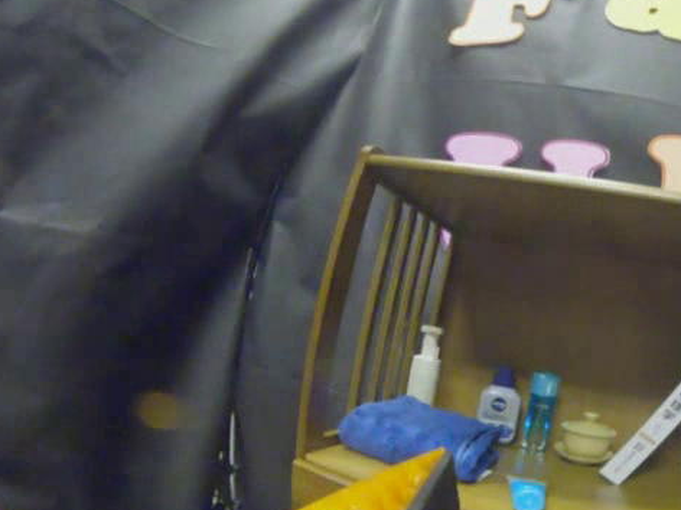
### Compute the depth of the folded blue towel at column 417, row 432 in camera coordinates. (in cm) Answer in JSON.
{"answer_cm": 49.0}

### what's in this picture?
A wooden shelf holding toiletries, a towel and a small lidded cup stands in front of a black sheet with colorful cut-out letters, with an orange gripper tip poking in at the bottom.

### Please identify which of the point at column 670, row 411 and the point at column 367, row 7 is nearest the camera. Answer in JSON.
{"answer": "point at column 670, row 411"}

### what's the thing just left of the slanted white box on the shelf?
It's a small cream-colored lidded cup on a saucer.

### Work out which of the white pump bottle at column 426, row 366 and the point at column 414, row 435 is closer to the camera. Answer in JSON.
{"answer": "point at column 414, row 435"}

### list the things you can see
A wooden shelf, a blue towel, a white pump bottle, two other bottles, a blue tube, a lidded cup on a saucer, a long white box, colorful letters, a black sheet and an orange gripper tip.

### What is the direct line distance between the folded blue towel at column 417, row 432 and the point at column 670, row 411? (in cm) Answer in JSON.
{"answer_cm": 30.0}

